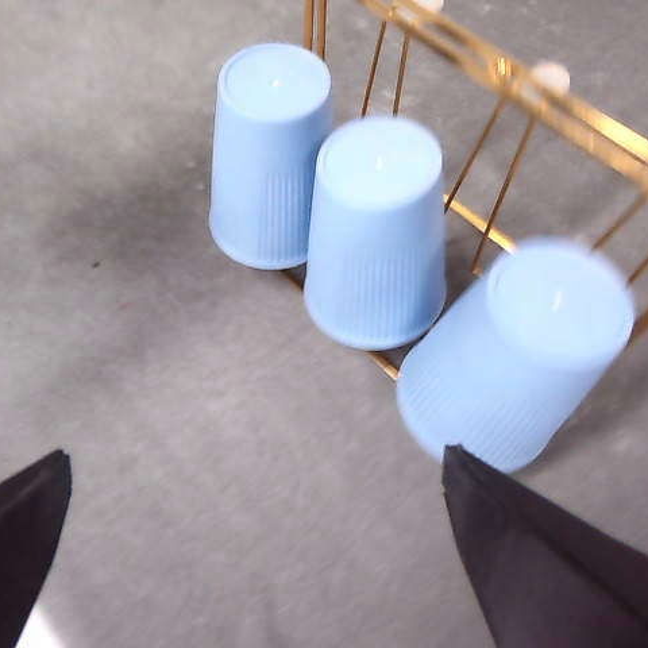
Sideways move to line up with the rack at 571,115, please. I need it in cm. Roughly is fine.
Around 14 centimetres to the right.
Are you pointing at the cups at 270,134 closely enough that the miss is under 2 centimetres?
no
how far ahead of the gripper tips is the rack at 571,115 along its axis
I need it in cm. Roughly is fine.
About 18 centimetres.
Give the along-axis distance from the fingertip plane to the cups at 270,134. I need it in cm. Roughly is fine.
The cups at 270,134 is 20 centimetres ahead.
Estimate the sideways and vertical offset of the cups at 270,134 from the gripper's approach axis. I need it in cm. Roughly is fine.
Shift 1 centimetre to the right and 5 centimetres up.
